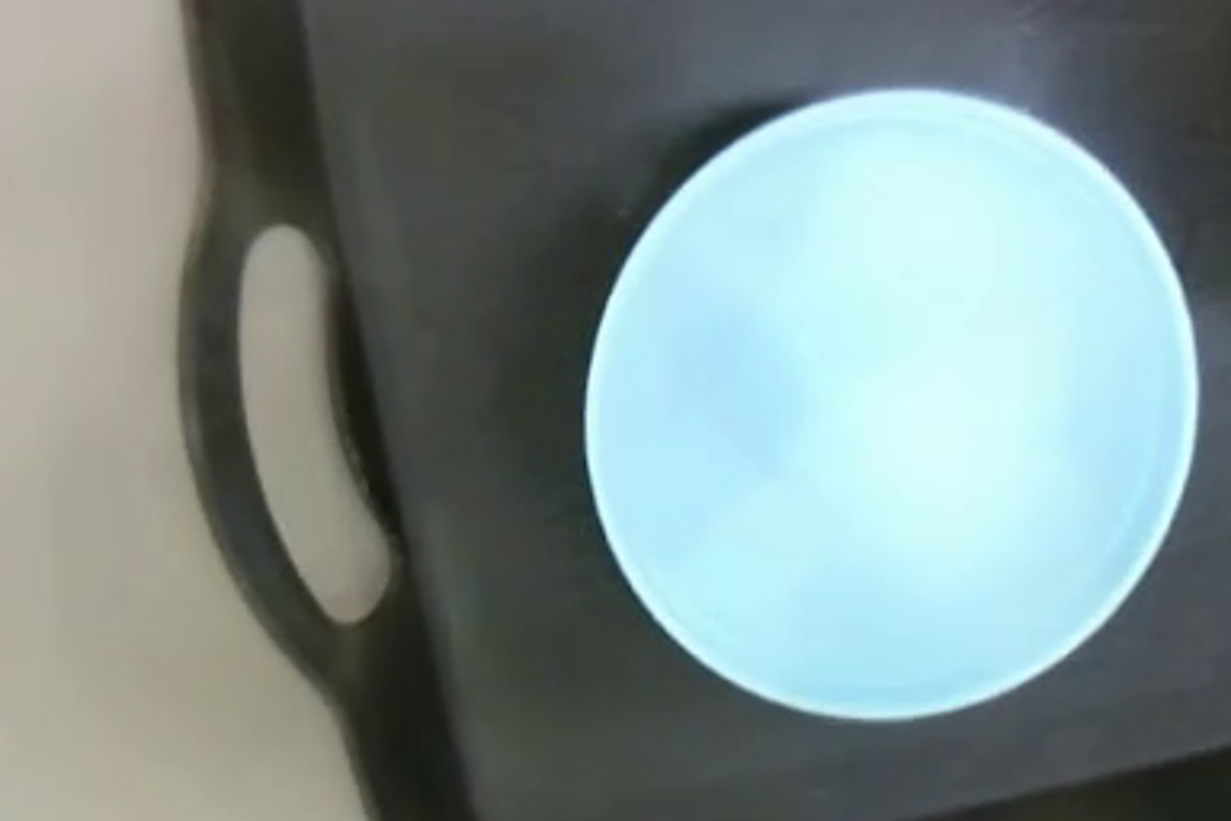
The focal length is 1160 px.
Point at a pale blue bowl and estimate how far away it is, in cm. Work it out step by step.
Location: (896, 376)
Edges: (891, 91), (891, 716)
Apparent size = 716 − 91 = 625 px
True size ≈ 12.8 cm
Distance from the camera = focal length × true size / apparent size = 1160 × 12.8 / 625 = 23.8 cm
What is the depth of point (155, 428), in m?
0.230
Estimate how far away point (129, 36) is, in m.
0.201
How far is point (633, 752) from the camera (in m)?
0.276
